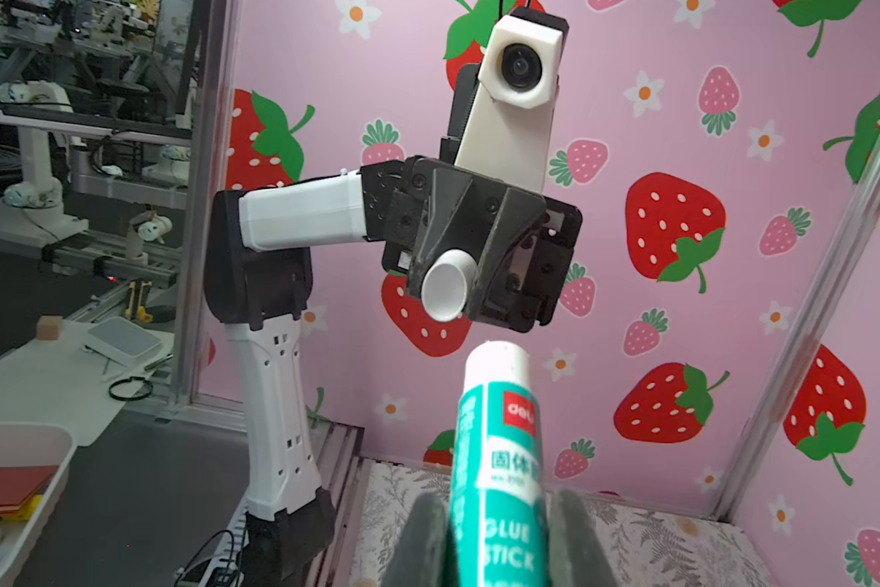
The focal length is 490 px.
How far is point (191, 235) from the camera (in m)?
0.720
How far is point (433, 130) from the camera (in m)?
0.726
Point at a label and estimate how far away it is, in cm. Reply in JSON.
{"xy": [495, 498], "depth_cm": 8.0}
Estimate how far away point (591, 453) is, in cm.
91.5
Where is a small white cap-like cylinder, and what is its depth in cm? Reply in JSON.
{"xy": [446, 282], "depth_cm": 19.8}
